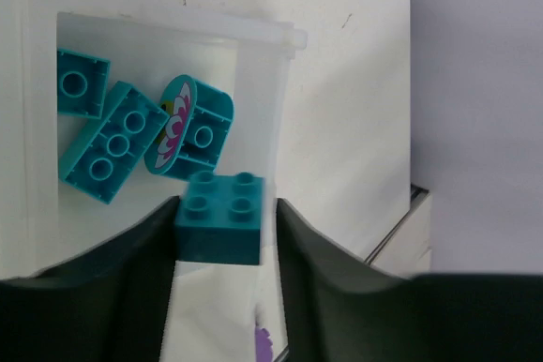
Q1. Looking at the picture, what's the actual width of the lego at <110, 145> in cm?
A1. 3 cm

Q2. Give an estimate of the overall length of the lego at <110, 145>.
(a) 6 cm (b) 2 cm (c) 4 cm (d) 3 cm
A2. (a)

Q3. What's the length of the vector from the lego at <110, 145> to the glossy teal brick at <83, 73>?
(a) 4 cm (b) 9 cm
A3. (a)

